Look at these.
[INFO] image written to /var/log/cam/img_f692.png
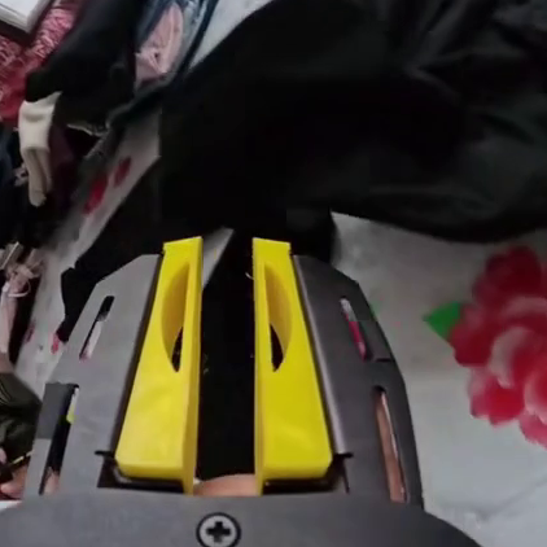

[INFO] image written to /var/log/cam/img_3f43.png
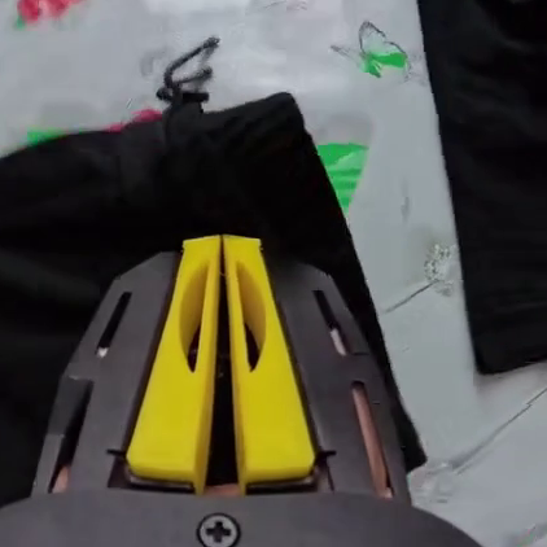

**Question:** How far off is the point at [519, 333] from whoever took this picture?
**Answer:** Approx. 21.6 cm.

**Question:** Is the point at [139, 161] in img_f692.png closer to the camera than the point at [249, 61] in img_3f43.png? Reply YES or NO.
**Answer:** NO.

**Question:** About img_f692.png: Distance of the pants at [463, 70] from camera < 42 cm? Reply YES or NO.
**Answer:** YES.

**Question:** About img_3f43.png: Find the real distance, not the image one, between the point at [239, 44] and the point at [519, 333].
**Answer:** Approx. 28.2 cm.

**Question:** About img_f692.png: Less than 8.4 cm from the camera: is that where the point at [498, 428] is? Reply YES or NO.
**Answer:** NO.

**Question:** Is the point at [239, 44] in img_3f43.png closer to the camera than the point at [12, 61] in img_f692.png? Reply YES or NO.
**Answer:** YES.

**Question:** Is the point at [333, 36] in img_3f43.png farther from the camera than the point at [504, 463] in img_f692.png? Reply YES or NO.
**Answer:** YES.

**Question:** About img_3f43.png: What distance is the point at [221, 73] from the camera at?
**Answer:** Approx. 23.6 cm.

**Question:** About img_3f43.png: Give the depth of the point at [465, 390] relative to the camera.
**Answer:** Approx. 21.7 cm.

